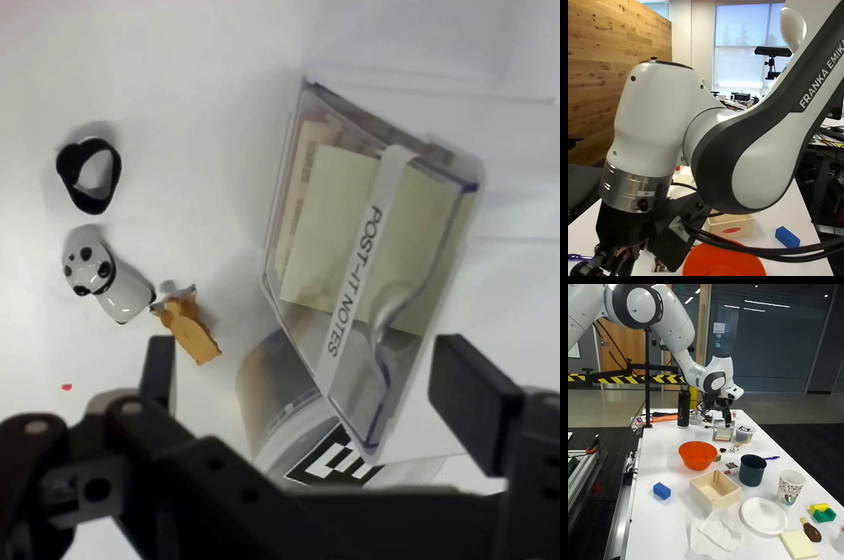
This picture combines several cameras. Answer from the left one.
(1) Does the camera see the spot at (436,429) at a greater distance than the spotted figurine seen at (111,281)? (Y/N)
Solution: N
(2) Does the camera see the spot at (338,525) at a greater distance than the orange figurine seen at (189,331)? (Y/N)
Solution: N
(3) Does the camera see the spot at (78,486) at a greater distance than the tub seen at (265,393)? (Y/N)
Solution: N
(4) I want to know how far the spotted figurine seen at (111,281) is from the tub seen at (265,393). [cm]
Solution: roughly 10.6cm
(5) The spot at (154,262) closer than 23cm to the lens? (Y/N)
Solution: N
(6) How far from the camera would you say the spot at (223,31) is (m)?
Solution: roughly 0.245m
